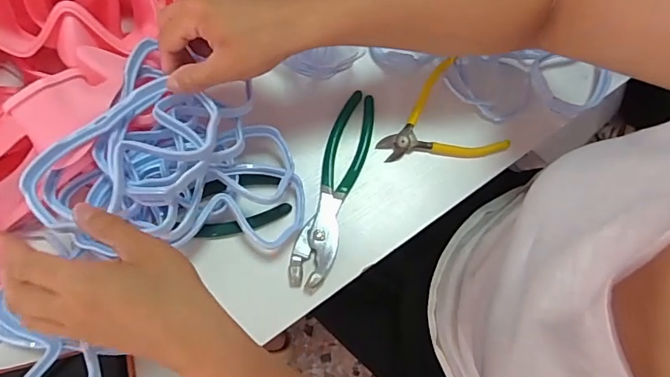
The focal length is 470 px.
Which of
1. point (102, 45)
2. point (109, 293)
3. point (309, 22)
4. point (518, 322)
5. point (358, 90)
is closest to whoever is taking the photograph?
point (109, 293)

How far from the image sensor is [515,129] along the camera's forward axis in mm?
483

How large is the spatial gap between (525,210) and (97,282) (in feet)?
0.967

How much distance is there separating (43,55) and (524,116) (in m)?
0.465

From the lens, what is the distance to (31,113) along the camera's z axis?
1.155ft

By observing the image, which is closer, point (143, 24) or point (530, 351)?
point (530, 351)

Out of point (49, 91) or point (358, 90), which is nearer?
point (49, 91)

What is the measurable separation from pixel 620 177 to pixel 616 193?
0.036 ft

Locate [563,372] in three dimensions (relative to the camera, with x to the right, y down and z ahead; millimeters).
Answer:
(124, 100, 255)

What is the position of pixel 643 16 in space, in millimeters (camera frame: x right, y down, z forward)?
(189, -105, 288)

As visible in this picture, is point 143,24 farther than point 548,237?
Yes

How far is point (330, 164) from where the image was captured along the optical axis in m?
0.468

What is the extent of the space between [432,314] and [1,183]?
43.7 centimetres

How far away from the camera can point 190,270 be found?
0.297 meters

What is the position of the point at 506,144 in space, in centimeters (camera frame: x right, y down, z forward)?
(17.4, -4.4, 47.6)

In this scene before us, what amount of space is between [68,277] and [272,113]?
26.5 centimetres

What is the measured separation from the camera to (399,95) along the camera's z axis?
1.604 feet

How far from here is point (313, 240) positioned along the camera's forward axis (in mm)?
449

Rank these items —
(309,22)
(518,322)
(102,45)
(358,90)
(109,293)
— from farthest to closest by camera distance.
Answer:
(358,90), (102,45), (309,22), (518,322), (109,293)

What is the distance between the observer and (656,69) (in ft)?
0.978

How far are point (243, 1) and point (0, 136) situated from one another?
25.1 cm

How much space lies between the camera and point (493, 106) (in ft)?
1.579

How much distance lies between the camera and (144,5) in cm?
43.4
